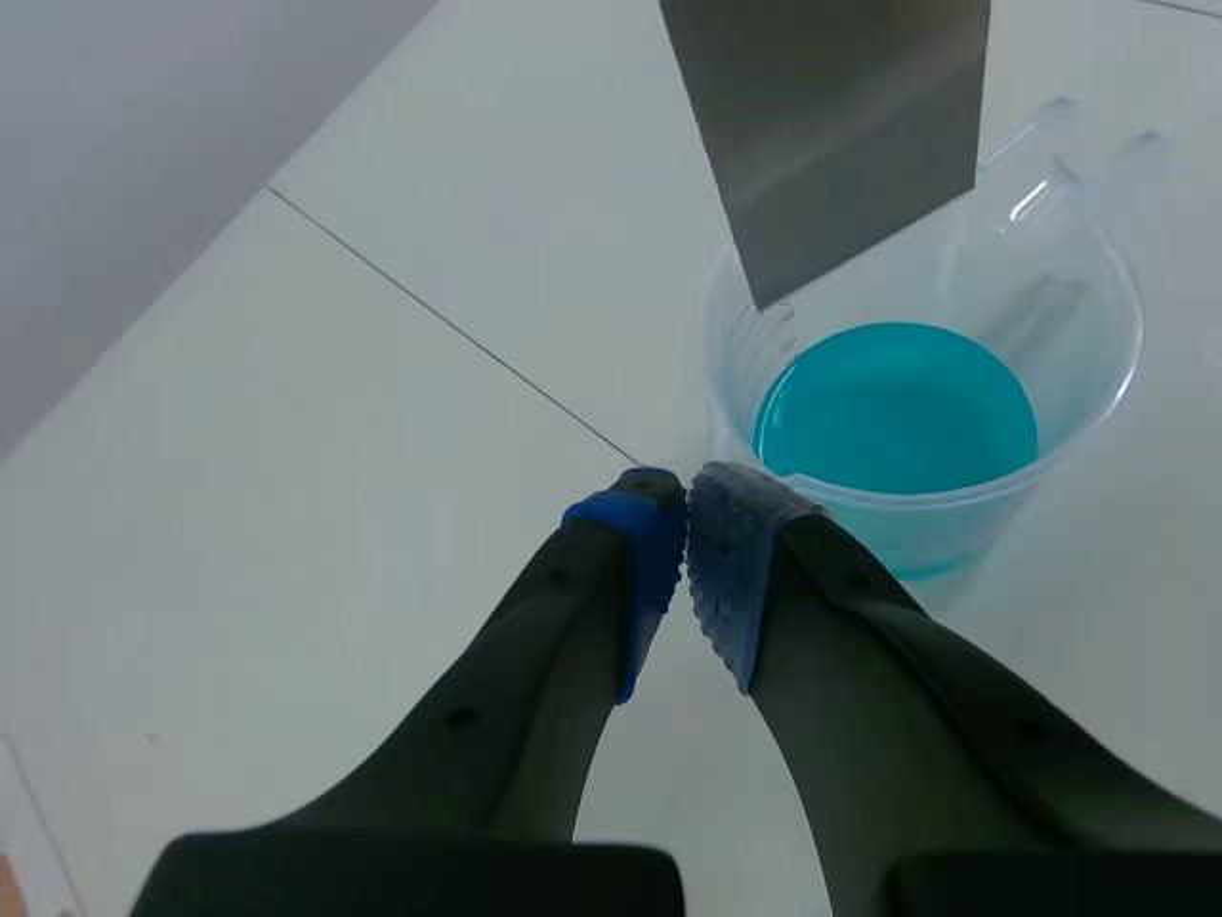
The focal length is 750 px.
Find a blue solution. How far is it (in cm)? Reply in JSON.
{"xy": [892, 405], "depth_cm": 23.2}
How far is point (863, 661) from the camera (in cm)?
7.9
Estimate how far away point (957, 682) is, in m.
0.070
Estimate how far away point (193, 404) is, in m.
0.355
